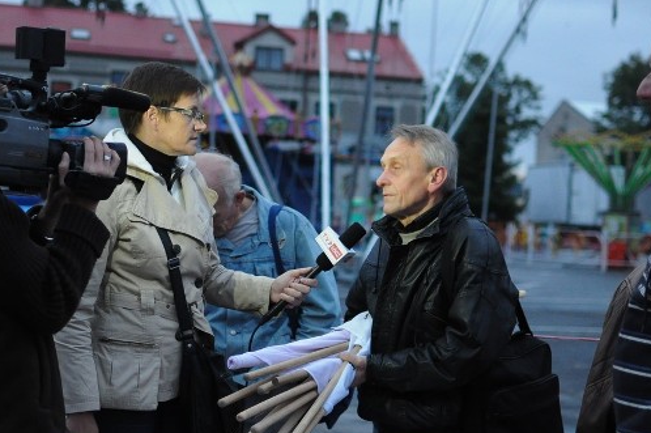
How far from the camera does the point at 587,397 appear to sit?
3690 millimetres

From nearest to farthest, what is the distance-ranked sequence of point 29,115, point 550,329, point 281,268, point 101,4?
1. point 29,115
2. point 281,268
3. point 550,329
4. point 101,4

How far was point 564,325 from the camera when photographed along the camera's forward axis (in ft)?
62.0

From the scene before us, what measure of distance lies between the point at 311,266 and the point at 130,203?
1349mm

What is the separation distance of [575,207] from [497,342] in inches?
2479

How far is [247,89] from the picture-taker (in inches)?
1527

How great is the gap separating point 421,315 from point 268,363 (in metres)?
0.55

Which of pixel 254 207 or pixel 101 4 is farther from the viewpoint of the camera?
pixel 101 4

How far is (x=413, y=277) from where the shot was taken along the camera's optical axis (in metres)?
4.19

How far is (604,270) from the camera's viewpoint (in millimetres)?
40890

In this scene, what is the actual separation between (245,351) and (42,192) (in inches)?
78.4

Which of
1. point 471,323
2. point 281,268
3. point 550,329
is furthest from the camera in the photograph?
point 550,329

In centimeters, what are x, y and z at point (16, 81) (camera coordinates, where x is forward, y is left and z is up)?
(325, 84, 37)

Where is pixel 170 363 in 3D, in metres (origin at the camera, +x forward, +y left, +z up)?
(4.07, 0.53, -0.50)

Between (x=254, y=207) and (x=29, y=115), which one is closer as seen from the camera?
(x=29, y=115)

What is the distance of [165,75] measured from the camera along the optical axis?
4.24m

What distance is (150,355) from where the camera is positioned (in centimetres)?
400

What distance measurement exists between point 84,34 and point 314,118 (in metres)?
36.6

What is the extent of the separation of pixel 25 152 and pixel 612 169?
51.2m

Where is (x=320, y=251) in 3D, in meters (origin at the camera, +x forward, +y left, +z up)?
(5.01, 0.02, -0.15)

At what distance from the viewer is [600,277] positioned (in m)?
36.2

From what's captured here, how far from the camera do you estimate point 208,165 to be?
507cm

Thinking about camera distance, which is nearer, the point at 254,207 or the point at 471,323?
the point at 471,323
